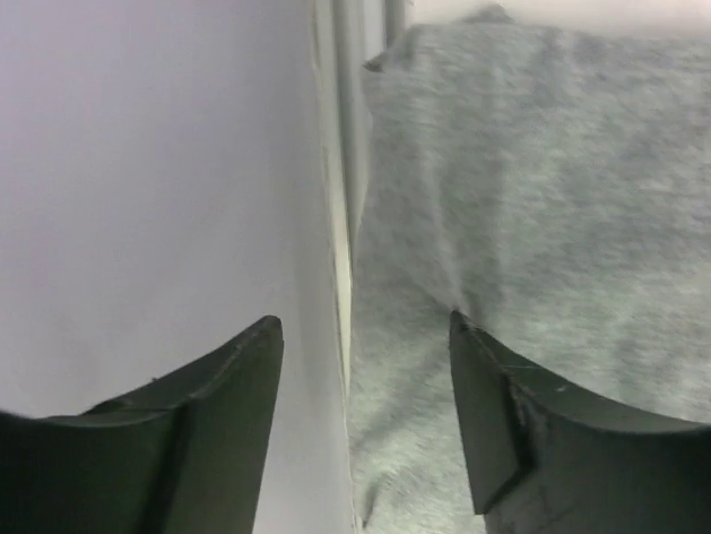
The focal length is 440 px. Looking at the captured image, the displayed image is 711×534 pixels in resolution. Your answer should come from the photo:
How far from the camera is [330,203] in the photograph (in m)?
0.199

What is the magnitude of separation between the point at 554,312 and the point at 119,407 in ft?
0.407

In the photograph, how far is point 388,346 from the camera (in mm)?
153

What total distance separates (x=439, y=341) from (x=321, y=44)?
12.4cm

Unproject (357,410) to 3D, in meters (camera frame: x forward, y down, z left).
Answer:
(0.163, 0.053, -0.001)

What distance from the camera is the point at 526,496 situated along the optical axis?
75 mm

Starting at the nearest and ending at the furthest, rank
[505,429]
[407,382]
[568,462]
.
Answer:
[568,462], [505,429], [407,382]

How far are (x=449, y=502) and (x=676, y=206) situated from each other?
13.2cm

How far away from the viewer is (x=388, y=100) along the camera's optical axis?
0.450 feet

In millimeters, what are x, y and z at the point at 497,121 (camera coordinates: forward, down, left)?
(131, -43, -43)

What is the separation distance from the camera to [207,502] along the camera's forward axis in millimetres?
80

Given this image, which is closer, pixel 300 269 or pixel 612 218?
pixel 612 218

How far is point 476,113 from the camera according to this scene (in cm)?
13.2

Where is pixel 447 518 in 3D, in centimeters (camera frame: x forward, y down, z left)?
(17.4, 10.0, -3.7)

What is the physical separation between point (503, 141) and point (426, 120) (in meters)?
0.024

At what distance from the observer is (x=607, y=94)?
0.126 m

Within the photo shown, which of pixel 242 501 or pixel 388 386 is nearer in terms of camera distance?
pixel 242 501

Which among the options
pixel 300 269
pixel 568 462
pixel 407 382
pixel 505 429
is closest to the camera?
pixel 568 462

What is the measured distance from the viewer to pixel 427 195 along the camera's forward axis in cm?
13.8

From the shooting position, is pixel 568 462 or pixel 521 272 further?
pixel 521 272

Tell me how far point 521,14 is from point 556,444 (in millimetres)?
136

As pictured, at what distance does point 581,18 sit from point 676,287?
0.291 feet

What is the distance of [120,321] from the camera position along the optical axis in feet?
0.719
